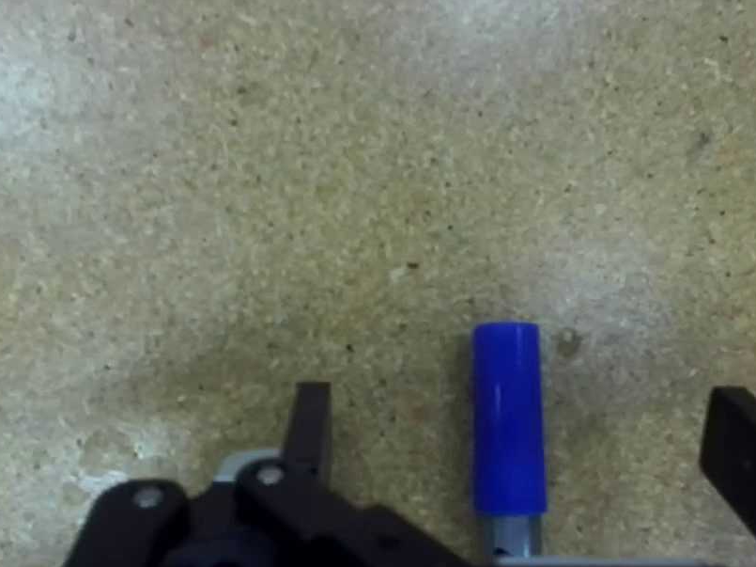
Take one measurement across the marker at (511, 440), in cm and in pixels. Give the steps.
True span ≈ 1.8 cm
Edge pixels: (472, 442), (543, 439)
Apparent span = √((543 − 472)² + (442 − 439)²) = 71 px
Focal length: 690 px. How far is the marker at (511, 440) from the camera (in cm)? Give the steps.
Depth = focal length × true span / apparent span = 690 × 1.8 / 71 = 17.5 cm
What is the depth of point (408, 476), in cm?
17.1
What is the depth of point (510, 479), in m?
0.167
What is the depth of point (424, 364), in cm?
17.6
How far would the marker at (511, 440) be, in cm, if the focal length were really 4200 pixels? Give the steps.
Depth = focal length × true span / apparent span = 4200 × 1.8 / 71 = 106.5 cm
